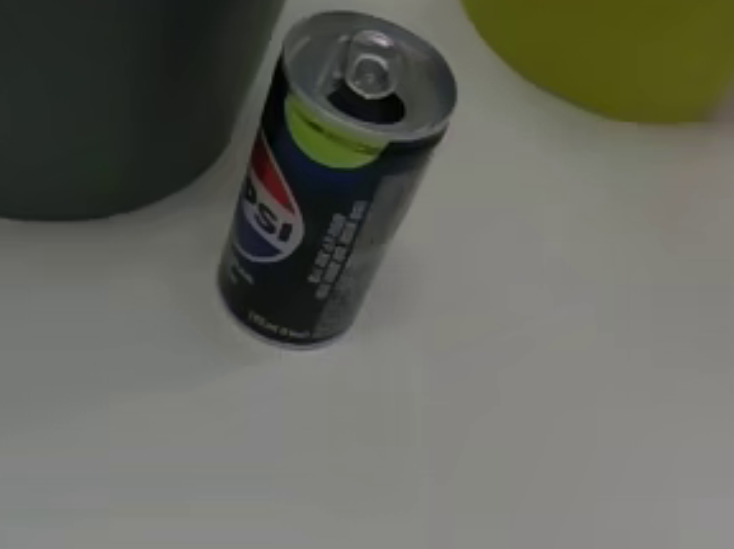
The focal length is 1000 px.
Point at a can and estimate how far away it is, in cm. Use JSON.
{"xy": [344, 135], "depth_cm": 27.2}
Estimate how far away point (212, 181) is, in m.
0.382
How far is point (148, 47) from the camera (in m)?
0.297
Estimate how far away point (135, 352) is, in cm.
32.7
